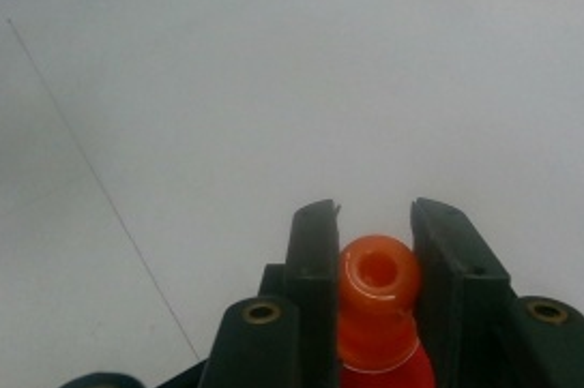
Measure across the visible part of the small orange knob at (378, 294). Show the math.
True span: about 2.8 cm
Edges: (376, 372), (381, 237)
Span in the image = sqrt((381 - 376)^2 + (372 - 237)^2) = 135 px
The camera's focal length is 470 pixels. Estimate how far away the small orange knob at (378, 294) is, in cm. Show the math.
Depth = focal length * true span / span in the image = 470 * 2.8 / 135 = 9.7 cm
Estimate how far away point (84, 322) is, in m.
0.163
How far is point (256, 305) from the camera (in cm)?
7.1
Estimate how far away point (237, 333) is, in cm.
6.5
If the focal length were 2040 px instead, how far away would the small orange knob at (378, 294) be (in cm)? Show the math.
Depth = focal length * true span / span in the image = 2040 * 2.8 / 135 = 42.3 cm
